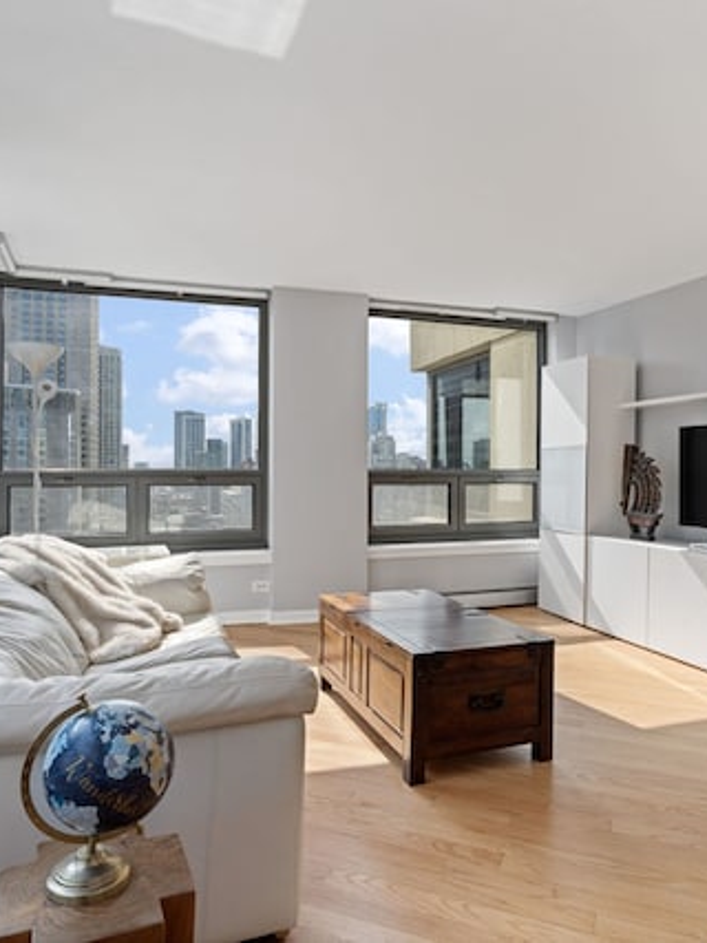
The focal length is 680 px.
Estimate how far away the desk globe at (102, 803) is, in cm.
106.6
